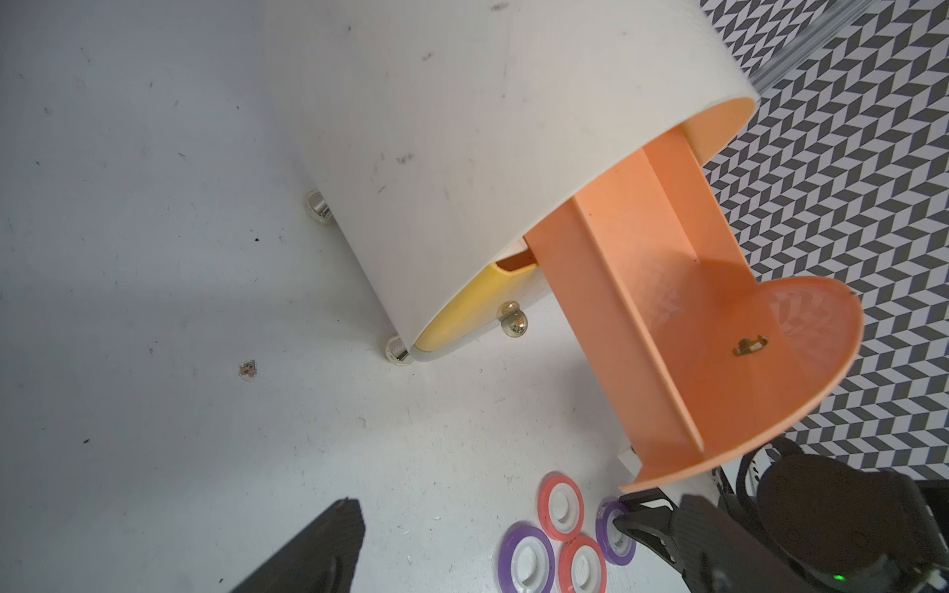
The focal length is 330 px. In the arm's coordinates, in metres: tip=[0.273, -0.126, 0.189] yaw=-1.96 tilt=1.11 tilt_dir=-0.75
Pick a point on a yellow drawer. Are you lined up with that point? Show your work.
Yellow drawer: pixel (462, 312)
Going straight down, the gripper lands at: (340, 509)
Gap right in the picture ≈ 0.005 m
Gap up in the picture ≈ 0.075 m
Picture right, in the arm's axes = (cos(yaw), sin(yaw)) = (cos(-1.96), sin(-1.96)) = (-0.379, -0.925)
Picture up, in the arm's axes = (-sin(yaw), cos(yaw)) = (0.925, -0.379)
Move = gap right · picture right + gap up · picture up = 0.005 · (-0.379, -0.925) + 0.075 · (0.925, -0.379) = (0.067, -0.033) m
Goal = tip + move = (0.273, -0.126) + (0.067, -0.033) = (0.340, -0.159) m
Length of the move = √(0.067² + (-0.033)²) = 0.075 m
Lined up (within 0.02 m)? 0.075 ≥ 0.02, so no
